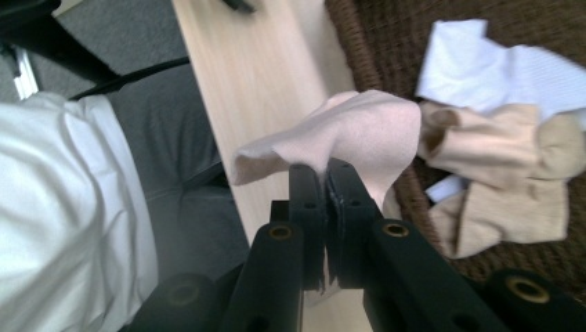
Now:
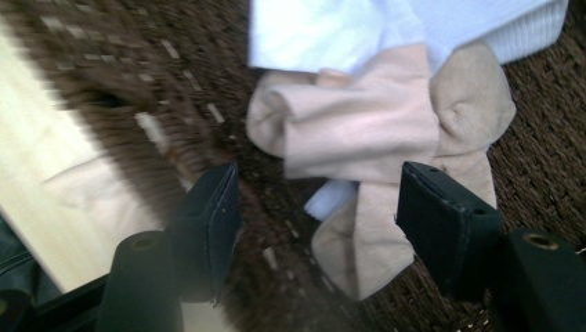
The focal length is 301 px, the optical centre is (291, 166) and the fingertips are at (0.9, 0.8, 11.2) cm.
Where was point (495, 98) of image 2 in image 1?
[576, 148]
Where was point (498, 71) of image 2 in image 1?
[582, 133]
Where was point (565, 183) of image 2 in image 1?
out of view
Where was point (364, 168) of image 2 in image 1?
[480, 171]
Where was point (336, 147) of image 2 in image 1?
[473, 150]
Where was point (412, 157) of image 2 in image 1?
[515, 170]
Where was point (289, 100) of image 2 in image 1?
[461, 116]
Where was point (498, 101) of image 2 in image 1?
[578, 151]
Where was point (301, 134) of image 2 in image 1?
[456, 138]
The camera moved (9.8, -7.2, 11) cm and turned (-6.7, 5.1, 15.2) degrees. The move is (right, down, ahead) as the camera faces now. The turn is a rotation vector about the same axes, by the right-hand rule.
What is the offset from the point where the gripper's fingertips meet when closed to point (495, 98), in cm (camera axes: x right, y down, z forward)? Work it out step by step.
Same point in image 1: (576, 148)
Lens distortion: small
Corrected for the turn = (576, 148) rotated by (6.7, -5.1, -15.2) degrees = (518, 48)
Disparity in y = 48 − 98 = -50 px
Pixels from centre = 48 − 166 = -118 px
Depth = (focal length × move down − pixels from centre × move ahead) ÷ disparity = (301 × (-7.2) − (-118) × 11) ÷ (-50) = (-2167.2 − (-1298)) ÷ (-50) = -869.2 ÷ (-50) = 17.4 cm
Right of the camera = (x − centre x) × depth ÷ focal length = (495 − 291) × 17.4 ÷ 301 = 11.8 cm
Down from the camera = (y − centre y) × depth ÷ focal length = (98 − 166) × 17.4 ÷ 301 = -3.9 cm
Offset = (right, down, depth) − fingertips = (11.8, -3.9, 17.4) − (0.9, 0.8, 11.2) = (10.9, -4.7, 6.2) cm
Would the fingertips close on that exact spot? no
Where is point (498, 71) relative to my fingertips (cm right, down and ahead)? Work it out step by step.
Same point in image 1: (582, 133)
Lens distortion: small
Corrected for the turn = (582, 133) rotated by (6.7, -5.1, -15.2) degrees = (521, 32)
Disparity in y = 32 − 71 = -39 px
Pixels from centre = 32 − 166 = -134 px
Depth = (focal length × move down − pixels from centre × move ahead) ÷ disparity = (301 × (-7.2) − (-134) × 11) ÷ (-39) = (-2167.2 − (-1474)) ÷ (-39) = -693.2 ÷ (-39) = 17.8 cm
Right of the camera = (x − centre x) × depth ÷ focal length = (498 − 291) × 17.8 ÷ 301 = 12.2 cm
Down from the camera = (y − centre y) × depth ÷ focal length = (71 − 166) × 17.8 ÷ 301 = -5.6 cm
Offset = (right, down, depth) − fingertips = (12.2, -5.6, 17.8) − (0.9, 0.8, 11.2) = (11.3, -6.4, 6.6) cm
Would the fingertips close on that exact spot? no
